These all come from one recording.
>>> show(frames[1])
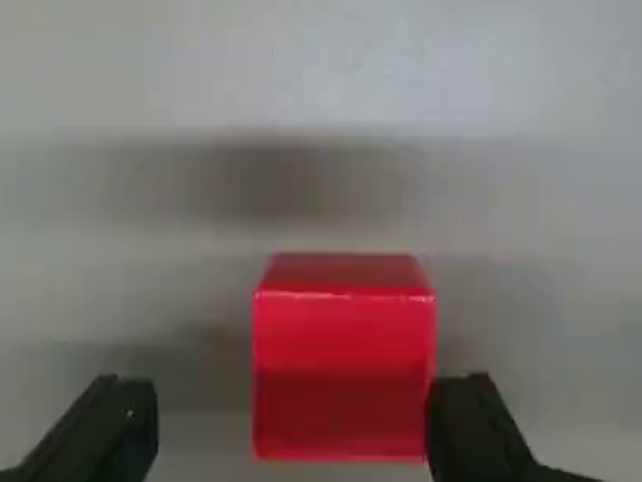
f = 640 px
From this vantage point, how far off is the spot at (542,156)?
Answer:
209 millimetres
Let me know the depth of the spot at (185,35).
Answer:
204 millimetres
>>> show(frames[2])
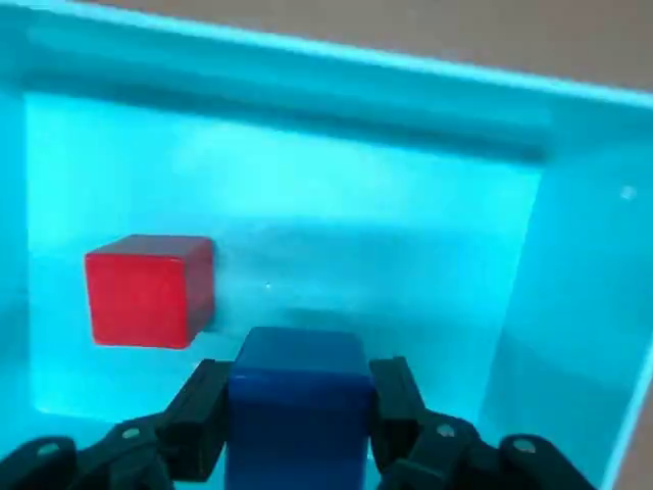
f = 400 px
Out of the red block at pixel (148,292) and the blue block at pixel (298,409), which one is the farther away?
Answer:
the red block
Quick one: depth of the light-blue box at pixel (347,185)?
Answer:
230 millimetres
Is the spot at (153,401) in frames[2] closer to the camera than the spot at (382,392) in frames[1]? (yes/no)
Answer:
no
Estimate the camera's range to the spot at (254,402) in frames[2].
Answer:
122 millimetres
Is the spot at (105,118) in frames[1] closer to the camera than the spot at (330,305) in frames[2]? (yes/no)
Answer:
yes
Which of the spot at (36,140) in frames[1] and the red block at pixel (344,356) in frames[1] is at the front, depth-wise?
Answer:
the red block at pixel (344,356) in frames[1]
